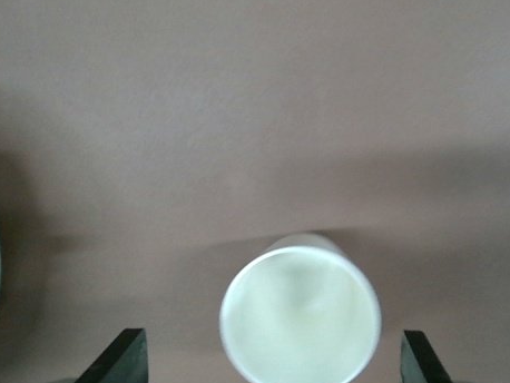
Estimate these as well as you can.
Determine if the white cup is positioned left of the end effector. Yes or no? No.
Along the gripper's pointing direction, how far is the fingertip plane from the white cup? 12.2 cm.
